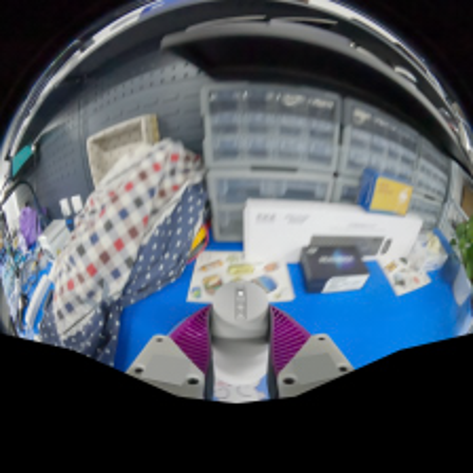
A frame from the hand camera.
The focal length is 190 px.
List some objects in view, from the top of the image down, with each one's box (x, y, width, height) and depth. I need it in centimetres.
- checkered cloth: [51, 139, 152, 199], 28.2 cm
- navy polka dot cloth: [40, 184, 167, 181], 34.0 cm
- white keyboard box: [243, 198, 179, 66], 37.0 cm
- black box: [300, 245, 70, 49], 32.8 cm
- sticker sheet: [188, 251, 106, 53], 40.6 cm

